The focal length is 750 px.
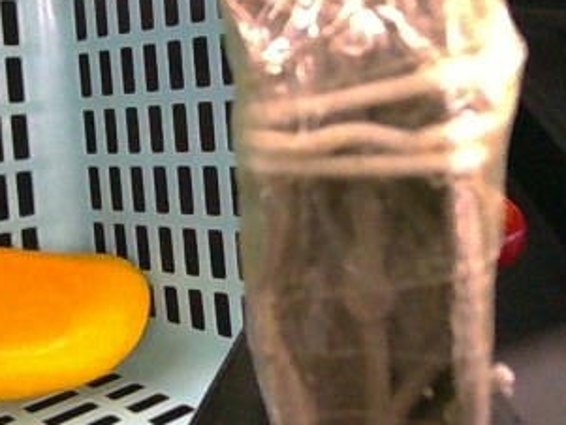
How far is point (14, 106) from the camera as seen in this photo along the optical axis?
33.9 centimetres

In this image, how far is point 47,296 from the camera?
308 mm

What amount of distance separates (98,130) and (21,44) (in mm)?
54

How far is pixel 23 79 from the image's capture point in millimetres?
340

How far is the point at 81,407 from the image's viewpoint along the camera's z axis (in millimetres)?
296

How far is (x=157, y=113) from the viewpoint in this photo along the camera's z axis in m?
0.316

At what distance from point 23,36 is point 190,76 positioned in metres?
0.096

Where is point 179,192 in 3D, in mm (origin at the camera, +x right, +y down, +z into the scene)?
(-44, -9, 316)

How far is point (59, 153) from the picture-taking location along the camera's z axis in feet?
1.152

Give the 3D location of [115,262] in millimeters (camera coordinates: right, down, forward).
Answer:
(-74, 21, 332)

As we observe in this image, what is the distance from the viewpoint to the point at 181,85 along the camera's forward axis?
30.2 cm

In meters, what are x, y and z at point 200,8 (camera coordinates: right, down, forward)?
(-0.032, -0.080, 0.286)

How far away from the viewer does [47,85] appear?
1.133 ft

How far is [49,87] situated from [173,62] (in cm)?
7.8

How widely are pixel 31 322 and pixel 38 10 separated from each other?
0.144 meters

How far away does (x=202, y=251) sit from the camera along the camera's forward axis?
315mm

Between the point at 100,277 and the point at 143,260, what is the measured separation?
2.5cm

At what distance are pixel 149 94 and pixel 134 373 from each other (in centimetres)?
11.6
